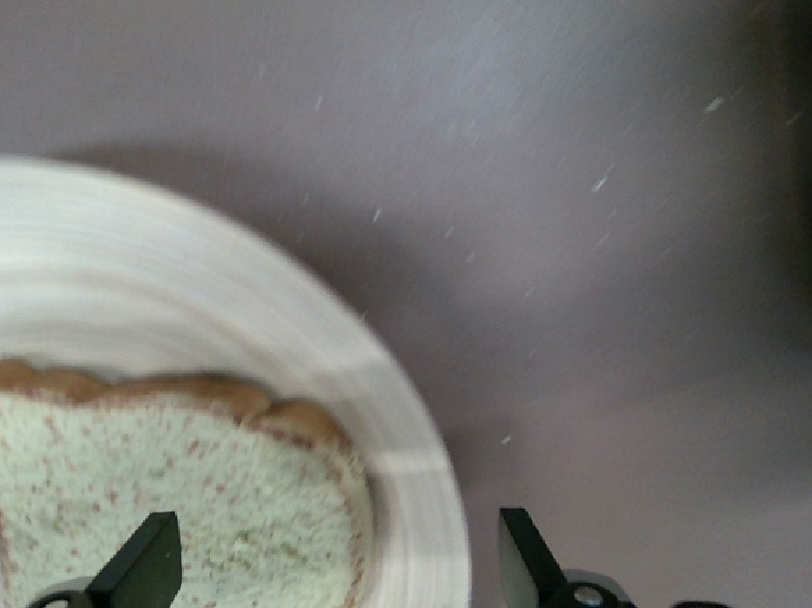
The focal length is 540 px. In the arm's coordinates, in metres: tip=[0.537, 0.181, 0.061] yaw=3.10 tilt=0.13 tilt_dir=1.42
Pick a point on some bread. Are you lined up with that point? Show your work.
Bread: pixel (262, 477)
Spot straight below the gripper: (344, 482)
Offset right in the picture ≈ -0.028 m
Offset up in the picture ≈ 0.002 m
Picture right, in the arm's axes = (cos(yaw), sin(yaw)) = (cos(3.10), sin(3.10)) = (-0.999, 0.042)
Picture up, in the arm's axes = (-sin(yaw), cos(yaw)) = (-0.042, -0.999)
Move = offset right × picture right + offset up × picture up = -0.028 × (-0.999, 0.042) + 0.002 × (-0.042, -0.999) = (0.028, -0.003) m
Goal = tip + move = (0.537, 0.181) + (0.028, -0.003) = (0.565, 0.178) m
Length of the move = √(0.028² + (-0.003)²) = 0.028 m
Lined up (within 0.02 m)? 0.028 ≥ 0.02, so no
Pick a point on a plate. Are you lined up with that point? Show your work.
Plate: pixel (91, 269)
Spot straight below the gripper: (344, 482)
Offset right in the picture ≈ -0.081 m
Offset up in the picture ≈ 0.074 m
Picture right, in the arm's axes = (cos(yaw), sin(yaw)) = (cos(3.10), sin(3.10)) = (-0.999, 0.042)
Picture up, in the arm's axes = (-sin(yaw), cos(yaw)) = (-0.042, -0.999)
Move = offset right × picture right + offset up × picture up = -0.081 × (-0.999, 0.042) + 0.074 × (-0.042, -0.999) = (0.078, -0.077) m
Goal = tip + move = (0.537, 0.181) + (0.078, -0.077) = (0.615, 0.104) m
Length of the move = √(0.078² + (-0.077)²) = 0.110 m
Lined up (within 0.02 m)? 0.110 ≥ 0.02, so no
